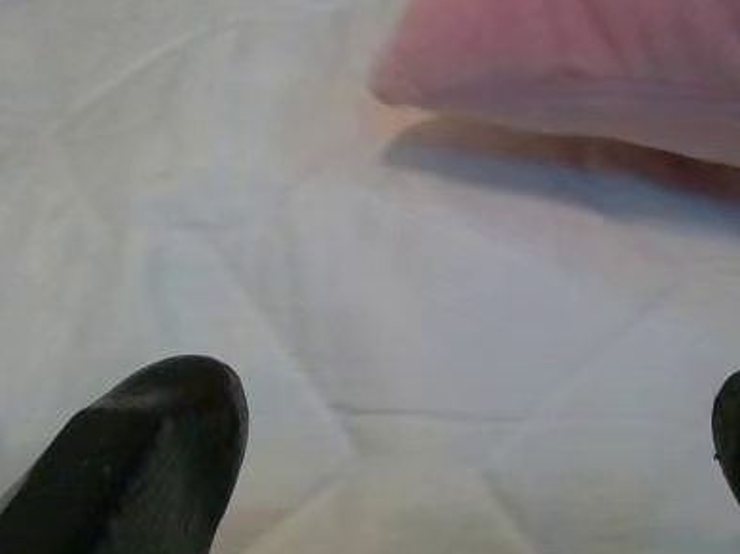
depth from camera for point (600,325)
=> 0.221 m.
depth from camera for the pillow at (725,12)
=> 0.186 m.
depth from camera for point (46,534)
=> 0.063 m.
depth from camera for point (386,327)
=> 0.238 m.
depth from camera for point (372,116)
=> 0.287 m.
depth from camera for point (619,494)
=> 0.206 m.
